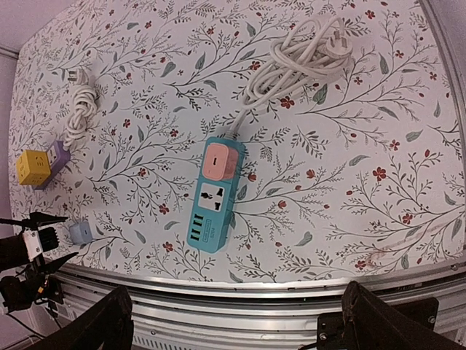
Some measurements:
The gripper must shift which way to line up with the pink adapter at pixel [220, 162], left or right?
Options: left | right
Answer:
left
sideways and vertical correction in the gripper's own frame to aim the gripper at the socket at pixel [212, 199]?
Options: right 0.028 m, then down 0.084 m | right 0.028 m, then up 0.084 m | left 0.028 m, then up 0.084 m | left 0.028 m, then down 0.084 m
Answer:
left 0.028 m, then down 0.084 m
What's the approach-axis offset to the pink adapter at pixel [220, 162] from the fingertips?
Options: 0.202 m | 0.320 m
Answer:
0.202 m
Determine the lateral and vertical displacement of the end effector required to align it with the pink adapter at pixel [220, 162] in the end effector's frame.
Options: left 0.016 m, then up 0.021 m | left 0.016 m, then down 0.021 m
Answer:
left 0.016 m, then down 0.021 m
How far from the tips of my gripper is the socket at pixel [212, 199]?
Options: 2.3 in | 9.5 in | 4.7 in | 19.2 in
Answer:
9.5 in
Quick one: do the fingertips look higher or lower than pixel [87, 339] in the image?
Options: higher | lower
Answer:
higher
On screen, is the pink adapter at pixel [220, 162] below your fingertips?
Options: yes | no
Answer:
no
